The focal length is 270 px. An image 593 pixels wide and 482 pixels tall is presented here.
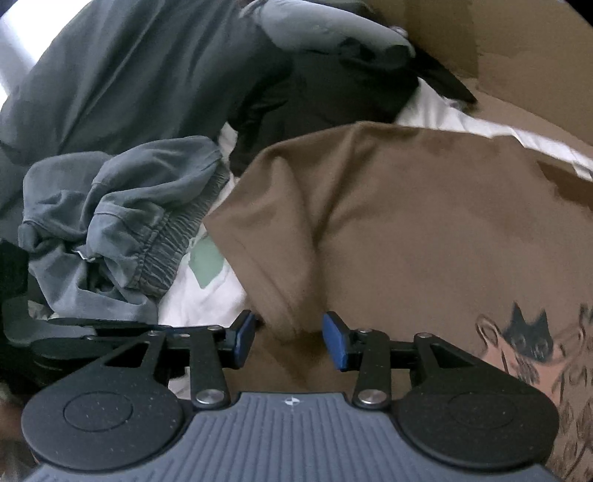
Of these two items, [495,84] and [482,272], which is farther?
[495,84]

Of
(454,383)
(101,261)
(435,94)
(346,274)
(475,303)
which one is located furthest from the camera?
(435,94)

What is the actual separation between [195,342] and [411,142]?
0.908ft

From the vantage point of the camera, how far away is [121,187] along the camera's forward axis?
0.282 m

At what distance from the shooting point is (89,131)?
0.305 meters

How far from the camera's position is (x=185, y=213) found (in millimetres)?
301

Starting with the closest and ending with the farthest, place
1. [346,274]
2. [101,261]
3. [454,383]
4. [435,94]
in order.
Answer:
[454,383]
[346,274]
[101,261]
[435,94]

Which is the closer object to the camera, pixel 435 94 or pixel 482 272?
pixel 482 272

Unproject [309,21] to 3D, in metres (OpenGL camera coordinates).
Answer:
(0.023, 0.316, -0.279)

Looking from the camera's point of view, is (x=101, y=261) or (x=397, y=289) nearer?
(x=397, y=289)

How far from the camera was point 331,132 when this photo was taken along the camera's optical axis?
0.874 ft

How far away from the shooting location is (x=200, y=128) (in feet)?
1.268

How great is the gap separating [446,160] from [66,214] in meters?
0.445

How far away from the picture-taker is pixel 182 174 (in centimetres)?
32.0

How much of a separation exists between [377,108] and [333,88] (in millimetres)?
58

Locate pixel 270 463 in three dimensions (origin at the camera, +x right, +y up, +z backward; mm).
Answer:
(-4, -37, -37)

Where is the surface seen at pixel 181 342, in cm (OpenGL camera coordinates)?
(-3.8, -3.1, -8.4)

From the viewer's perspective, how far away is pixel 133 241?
24.6cm

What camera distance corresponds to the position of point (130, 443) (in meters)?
0.035

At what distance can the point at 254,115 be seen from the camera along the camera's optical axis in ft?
1.122

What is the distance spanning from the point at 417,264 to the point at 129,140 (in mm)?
420

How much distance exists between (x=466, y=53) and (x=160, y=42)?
531 mm

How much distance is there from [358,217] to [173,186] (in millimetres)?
208
